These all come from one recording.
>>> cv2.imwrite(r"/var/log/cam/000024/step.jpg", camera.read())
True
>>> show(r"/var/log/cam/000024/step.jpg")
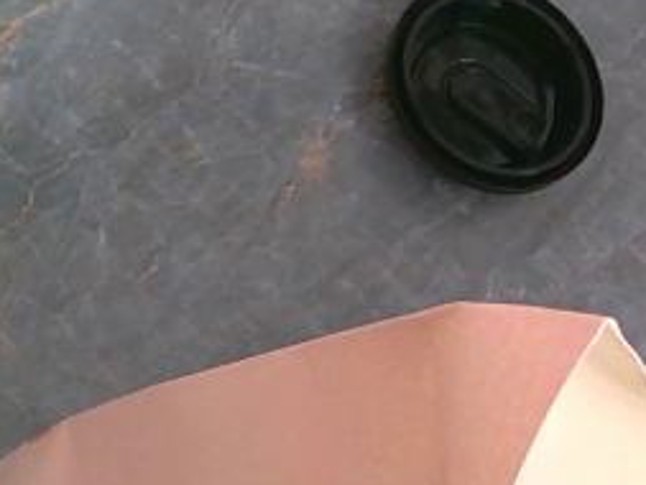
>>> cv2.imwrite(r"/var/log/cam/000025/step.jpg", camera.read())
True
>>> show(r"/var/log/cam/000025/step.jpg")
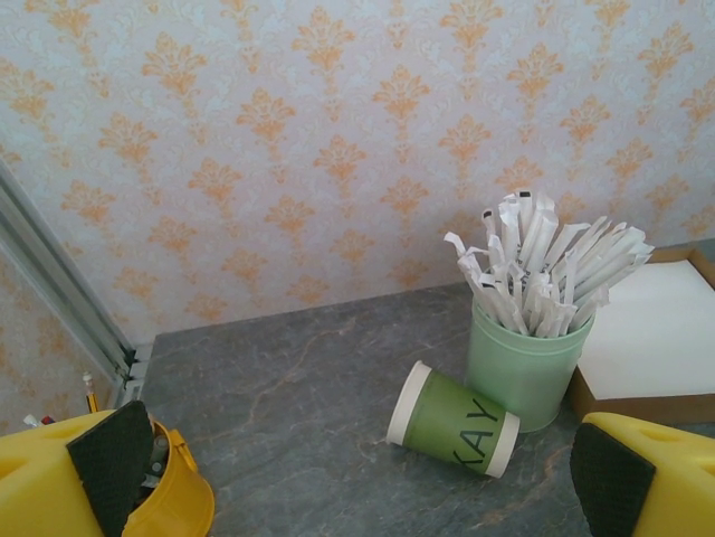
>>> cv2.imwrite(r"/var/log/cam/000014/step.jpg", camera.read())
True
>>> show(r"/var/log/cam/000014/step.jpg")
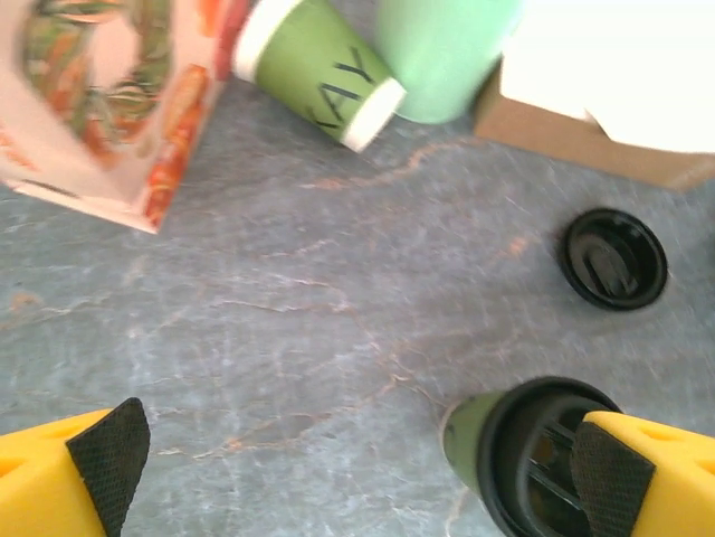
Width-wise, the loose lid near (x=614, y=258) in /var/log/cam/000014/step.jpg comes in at 3.5 in.
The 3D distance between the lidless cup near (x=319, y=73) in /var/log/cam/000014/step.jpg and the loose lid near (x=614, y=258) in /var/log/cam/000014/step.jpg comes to 11.4 in.
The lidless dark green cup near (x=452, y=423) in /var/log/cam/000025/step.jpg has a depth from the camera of 16.0 in.
